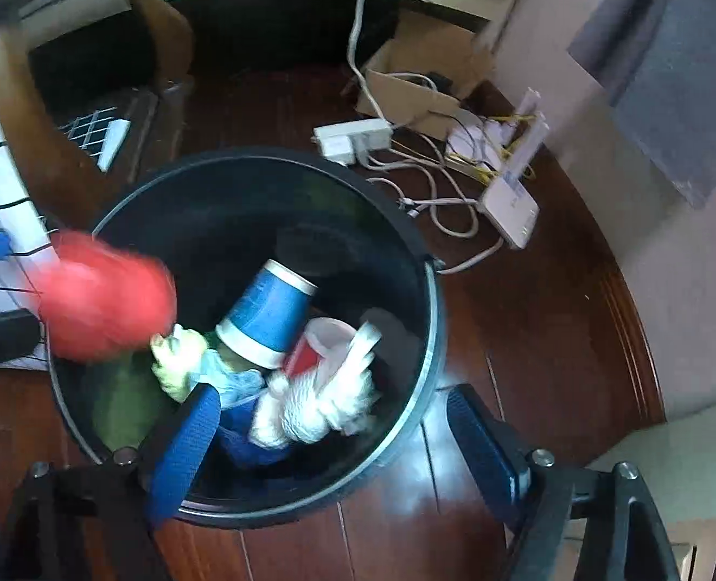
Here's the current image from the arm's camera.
Does the surface at [523, 55] sit beyond the 1400 millimeters mark from the camera?
Answer:
No.
Does the surface at [515, 121] sit beyond the 400 millimeters mark from the camera?
Answer:
Yes.
Does the surface at [418, 341] sit beyond the 400 millimeters mark from the camera?
Answer:
No.
Does the surface at [259, 51] sit beyond the 300 millimeters mark from the camera?
Answer:
Yes.
Does the surface at [331, 120] sit beyond the 310 millimeters mark from the camera?
Answer:
Yes.
Does the surface at [178, 113] sit beyond the 1000 millimeters mark from the camera?
Answer:
No.
How much distance separates the camera from the surface at [218, 303]? No need to be exact.
Answer:
329 millimeters.
